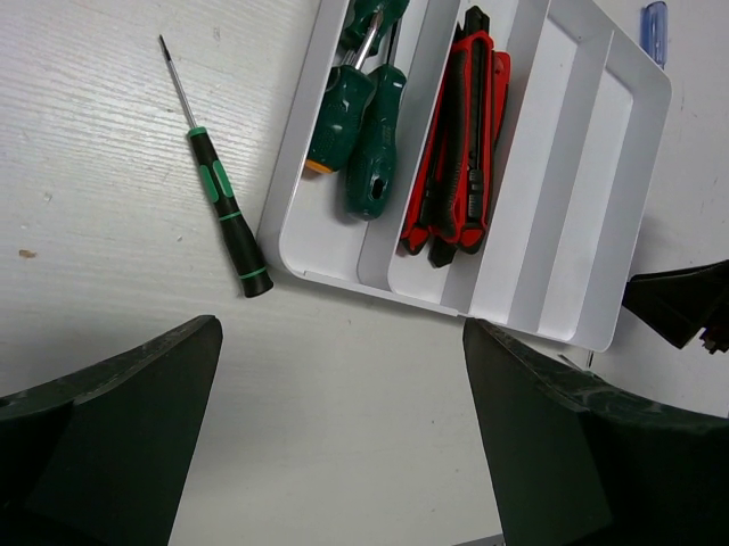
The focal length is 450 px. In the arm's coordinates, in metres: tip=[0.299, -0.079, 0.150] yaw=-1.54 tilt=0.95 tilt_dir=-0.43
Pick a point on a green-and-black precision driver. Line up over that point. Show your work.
Green-and-black precision driver: pixel (242, 243)
Going straight down, the gripper lands at: (226, 291)
Offset right in the picture ≈ 0.005 m
Offset up in the picture ≈ 0.029 m
Picture right, in the arm's axes = (cos(yaw), sin(yaw)) = (cos(-1.54), sin(-1.54)) = (0.031, -1.000)
Picture up, in the arm's axes = (-sin(yaw), cos(yaw)) = (1.000, 0.031)
Move = offset right × picture right + offset up × picture up = 0.005 × (0.031, -1.000) + 0.029 × (1.000, 0.031) = (0.029, -0.004) m
New position = tip + move = (0.299, -0.079) + (0.029, -0.004) = (0.328, -0.083) m
Length of the move = √(0.029² + (-0.004)²) = 0.029 m
Lined up already (within 0.02 m)? 0.029 ≥ 0.02, so no
